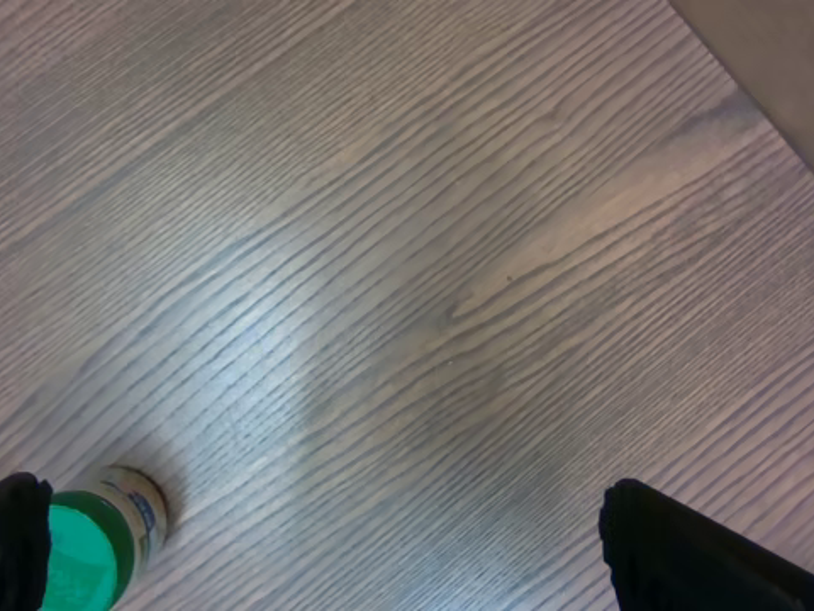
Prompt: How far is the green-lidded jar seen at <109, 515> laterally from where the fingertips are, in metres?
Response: 0.116 to the left

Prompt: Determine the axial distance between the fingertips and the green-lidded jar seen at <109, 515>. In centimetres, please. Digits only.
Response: 13.3

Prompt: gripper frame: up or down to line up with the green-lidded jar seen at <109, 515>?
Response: down

